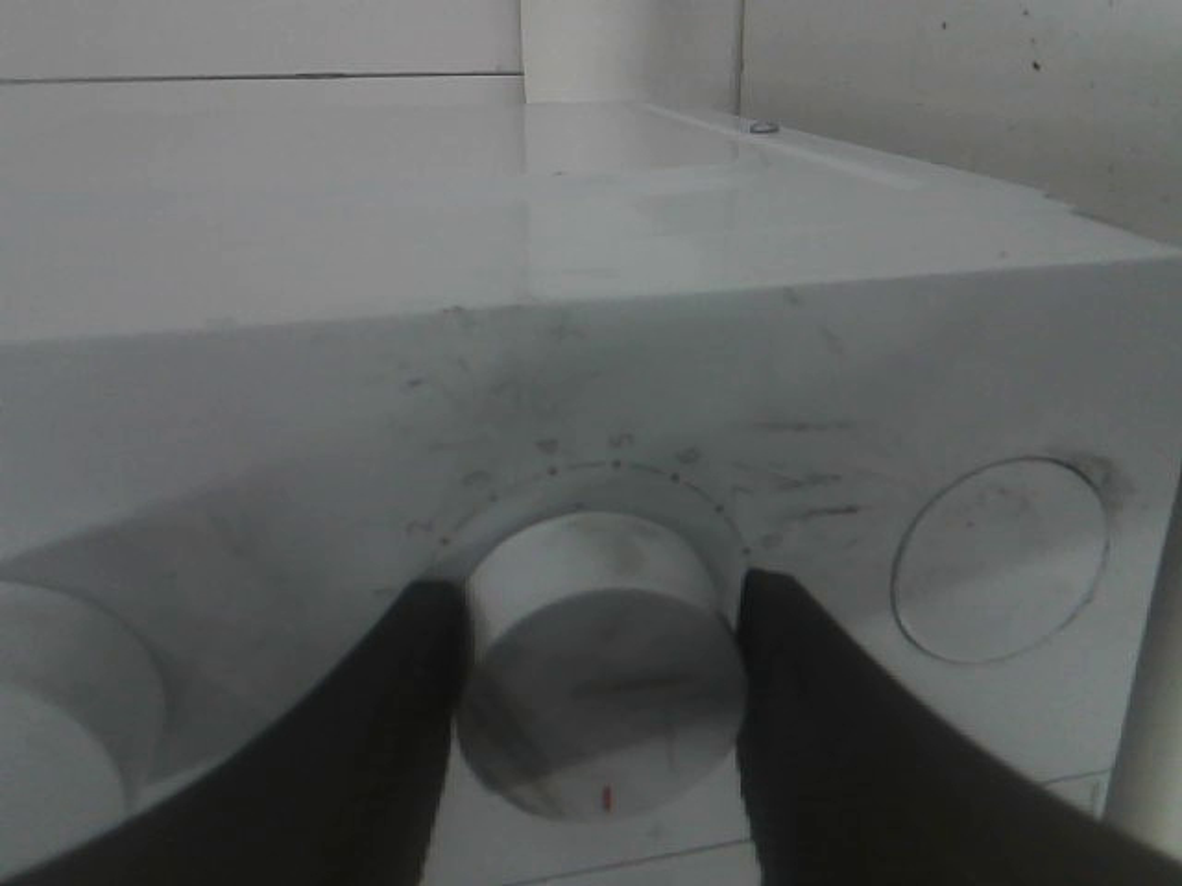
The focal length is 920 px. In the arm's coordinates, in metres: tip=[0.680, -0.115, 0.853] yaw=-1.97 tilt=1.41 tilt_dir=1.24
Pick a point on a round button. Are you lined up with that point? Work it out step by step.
Round button: pixel (998, 563)
Going straight down, the gripper lands at: (592, 645)
Gap right in the image ≈ -0.008 m, ignoring height (the point only appears right of the landing spot because of the viewpoint)
Gap up in the image ≈ 0.000 m
Image right, in the arm's axes = (cos(yaw), sin(yaw)) = (cos(-1.97), sin(-1.97)) = (-0.389, -0.921)
Image up, in the arm's axes = (-sin(yaw), cos(yaw)) = (0.921, -0.389)
Move = gap right * image right + gap up * image up = -0.008 * (-0.389, -0.921) + 0.000 * (0.921, -0.389) = (0.003, 0.007) m
Target = tip + move = (0.680, -0.115) + (0.003, 0.007) = (0.683, -0.108) m
Length of the move = sqrt(0.003^2 + 0.007^2) = 0.008 m
Lined up (within 0.02 m)? 0.008 < 0.02, so yes
